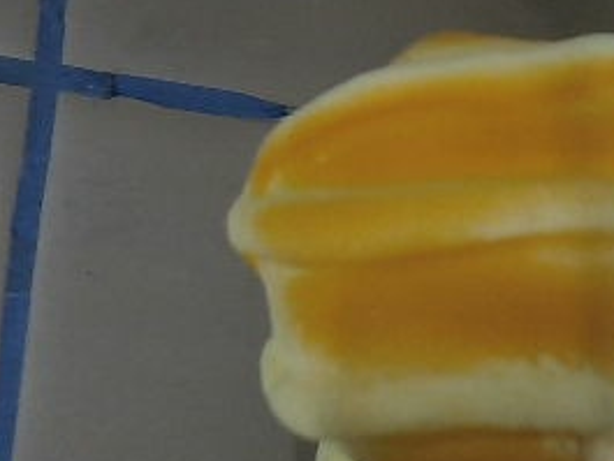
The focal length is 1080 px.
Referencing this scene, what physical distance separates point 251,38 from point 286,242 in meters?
0.265

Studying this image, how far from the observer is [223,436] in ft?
1.417

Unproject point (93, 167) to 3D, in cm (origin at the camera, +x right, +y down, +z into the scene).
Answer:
(-8.0, -2.4, 41.3)

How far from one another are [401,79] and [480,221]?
2.4 centimetres

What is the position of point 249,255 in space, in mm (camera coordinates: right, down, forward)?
(-8, 3, 152)

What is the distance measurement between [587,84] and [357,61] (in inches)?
10.24

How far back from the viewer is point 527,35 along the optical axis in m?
0.397

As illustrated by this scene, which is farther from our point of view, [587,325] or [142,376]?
[142,376]

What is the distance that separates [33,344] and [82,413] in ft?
0.108

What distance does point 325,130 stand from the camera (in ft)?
0.495

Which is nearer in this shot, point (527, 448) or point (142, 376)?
point (527, 448)

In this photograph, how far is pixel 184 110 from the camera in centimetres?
40.8

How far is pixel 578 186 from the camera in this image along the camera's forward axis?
14.0 centimetres

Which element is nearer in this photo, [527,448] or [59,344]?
[527,448]

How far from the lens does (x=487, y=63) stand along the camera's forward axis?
0.149 metres

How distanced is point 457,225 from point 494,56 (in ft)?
0.085

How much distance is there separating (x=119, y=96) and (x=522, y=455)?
0.297 metres

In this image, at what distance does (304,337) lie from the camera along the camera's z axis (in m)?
0.146

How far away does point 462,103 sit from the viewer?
14.7cm

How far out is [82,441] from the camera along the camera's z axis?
43.4cm

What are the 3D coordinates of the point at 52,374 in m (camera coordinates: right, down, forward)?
(-0.098, 0.055, 0.430)
